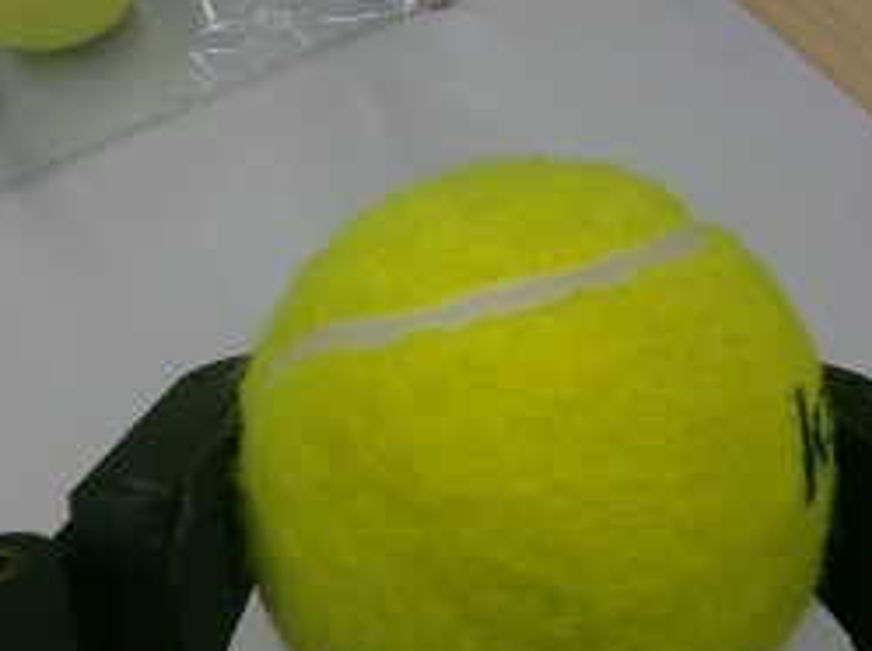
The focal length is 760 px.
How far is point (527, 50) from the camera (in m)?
0.270
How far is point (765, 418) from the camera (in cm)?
7.0
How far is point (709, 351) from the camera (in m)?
0.069
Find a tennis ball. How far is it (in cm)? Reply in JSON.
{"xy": [541, 474], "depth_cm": 6.4}
